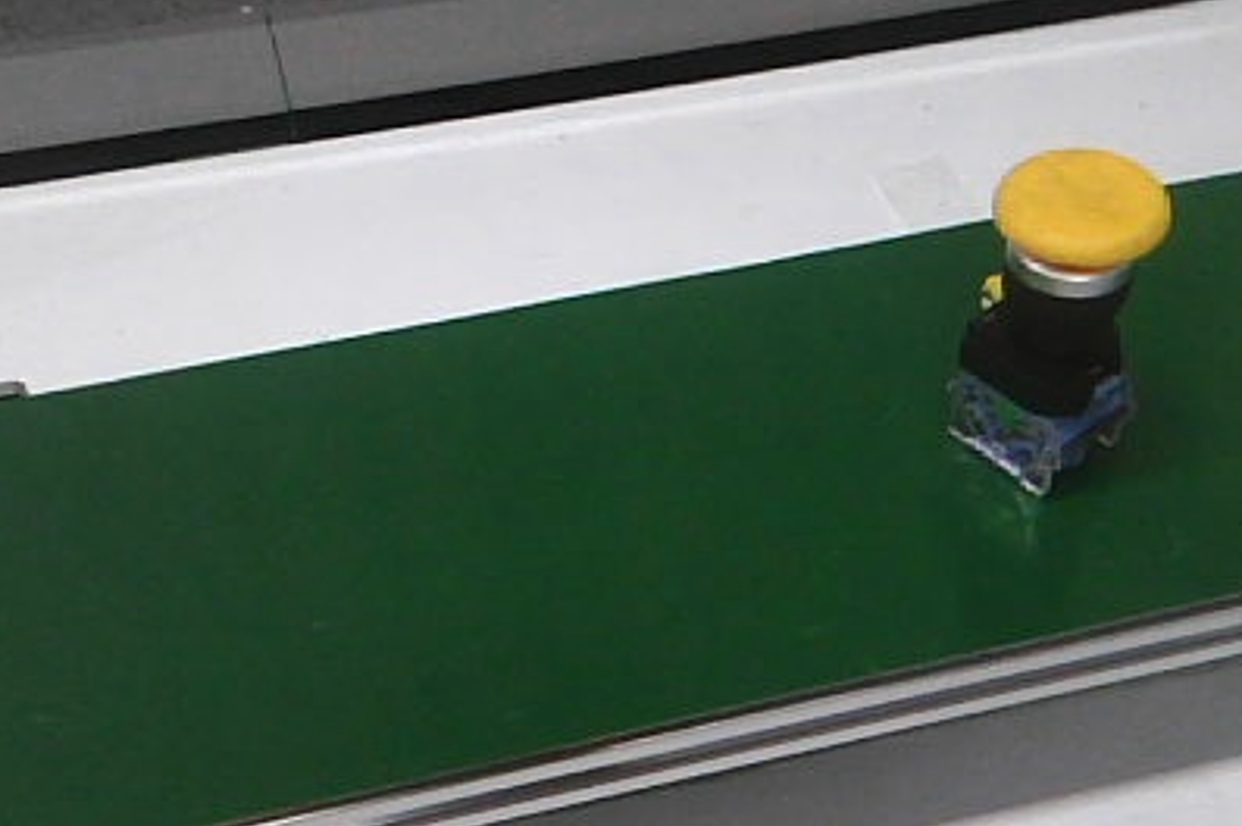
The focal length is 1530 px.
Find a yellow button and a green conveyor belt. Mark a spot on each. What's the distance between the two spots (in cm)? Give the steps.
Yellow button: pixel (1084, 208), depth: about 32.6 cm
Green conveyor belt: pixel (48, 630), depth: about 36.1 cm
Offset across the image: about 25.0 cm
Depth offset = 36.1 - 32.6 = 3.5 cm
Total distance = sqrt(offset across the image^2 + depth offset^2) = sqrt(25.0^2 + 3.5^2) = 25.2 cm
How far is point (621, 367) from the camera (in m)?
0.414
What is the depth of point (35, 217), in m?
0.573
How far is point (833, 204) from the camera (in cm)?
56.8
